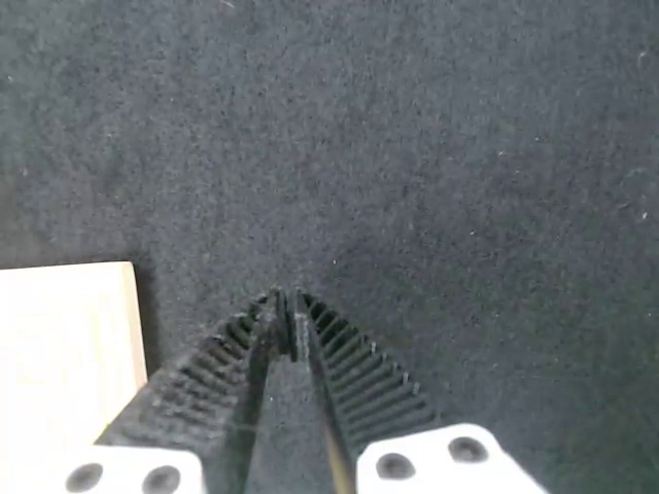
(1) How far does the camera sit from the spot at 420,346? (Unit: cm) Reply in plain English.
Solution: Maybe 14.6 centimeters.
(2) Checking: how far is the spot at 457,313 from my camera right now? (Unit: cm) Reply in plain English.
Solution: About 14.6 centimeters from the camera.
(3) In this picture, how far from the camera is the spot at 112,357? (Unit: cm) Reply in plain English.
Solution: I'd say 14.3 centimeters.
(4) Which of these two is further from the camera: the spot at 174,466, the spot at 593,250? Reply in plain English.
Solution: The more distant is the spot at 593,250.
(5) Distance of the spot at 454,252 from the lens? (Unit: cm) Reply in plain English.
Solution: Depth: 14.4 centimeters.
(6) How far is the spot at 454,252 located from the spot at 420,346? (Unit: cm) Reply in plain English.
Solution: approx 3.1 centimeters
(7) Length of the straight line joining the spot at 112,357 and the spot at 593,250? (Unit: cm) Reply in plain English.
Solution: Somewhere around 15.0 centimeters.
